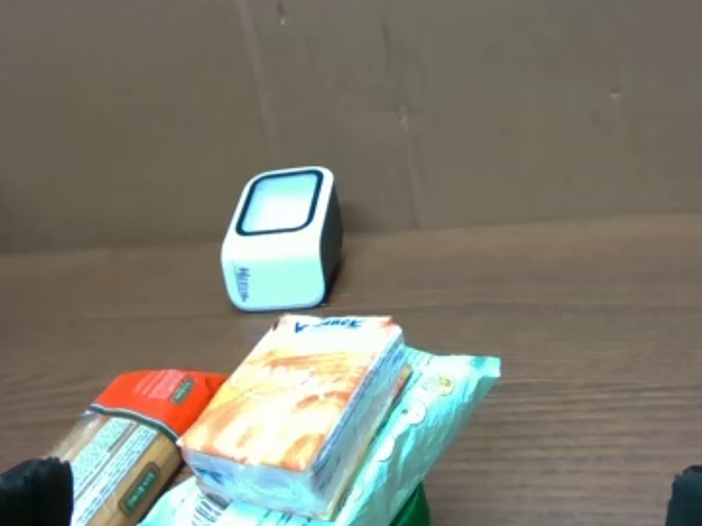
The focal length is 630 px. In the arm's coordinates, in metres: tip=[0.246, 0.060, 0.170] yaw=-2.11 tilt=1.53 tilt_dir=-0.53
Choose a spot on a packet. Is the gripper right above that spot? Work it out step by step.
Packet: pixel (281, 434)
Where the gripper would land: below the picture
Offset right in the picture ≈ -0.038 m
Offset up in the picture ≈ 0.080 m
Picture right, in the arm's axes = (cos(yaw), sin(yaw)) = (cos(-2.11), sin(-2.11)) = (-0.513, -0.858)
Picture up, in the arm's axes = (-sin(yaw), cos(yaw)) = (0.858, -0.513)
Move = offset right × picture right + offset up × picture up = -0.038 × (-0.513, -0.858) + 0.080 × (0.858, -0.513) = (0.088, -0.008) m
Goal = tip + move = (0.246, 0.060) + (0.088, -0.008) = (0.334, 0.052) m
Distance to move = √(0.088² + (-0.008)²) = 0.088 m
Lined up (within 0.02 m)? 0.088 ≥ 0.02, so no
